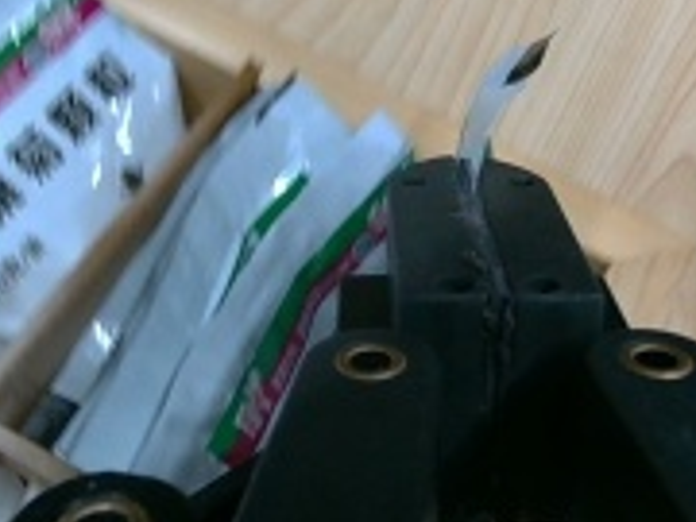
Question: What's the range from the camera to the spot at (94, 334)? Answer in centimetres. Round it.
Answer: Around 12 cm.

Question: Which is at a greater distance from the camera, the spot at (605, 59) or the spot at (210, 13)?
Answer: I think the spot at (605, 59).

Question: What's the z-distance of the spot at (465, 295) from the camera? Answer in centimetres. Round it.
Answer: 9 cm.

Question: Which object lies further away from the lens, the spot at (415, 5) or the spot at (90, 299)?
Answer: My answer is the spot at (415, 5).

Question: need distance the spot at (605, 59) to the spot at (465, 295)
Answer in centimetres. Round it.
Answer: Looks like 20 cm.

